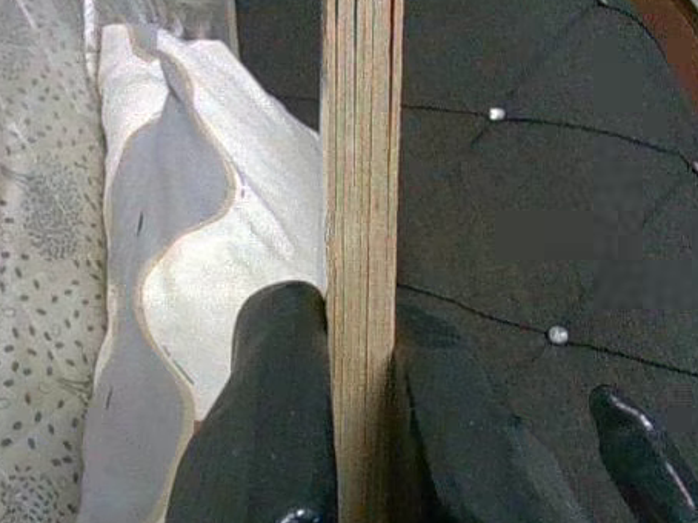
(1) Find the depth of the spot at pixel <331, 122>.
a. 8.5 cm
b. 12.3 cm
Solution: a
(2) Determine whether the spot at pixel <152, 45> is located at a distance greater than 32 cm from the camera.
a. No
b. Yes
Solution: b
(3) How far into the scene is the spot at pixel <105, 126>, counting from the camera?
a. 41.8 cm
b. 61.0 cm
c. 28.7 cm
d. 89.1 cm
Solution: b
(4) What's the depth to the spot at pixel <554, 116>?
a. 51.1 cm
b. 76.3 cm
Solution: b
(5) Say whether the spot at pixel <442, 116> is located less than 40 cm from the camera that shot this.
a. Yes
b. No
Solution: b
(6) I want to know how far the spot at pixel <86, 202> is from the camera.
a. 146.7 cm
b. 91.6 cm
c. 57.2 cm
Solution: c
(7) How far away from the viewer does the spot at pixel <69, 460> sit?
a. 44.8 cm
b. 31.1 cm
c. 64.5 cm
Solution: a
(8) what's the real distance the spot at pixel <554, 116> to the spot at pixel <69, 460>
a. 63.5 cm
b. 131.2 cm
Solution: a
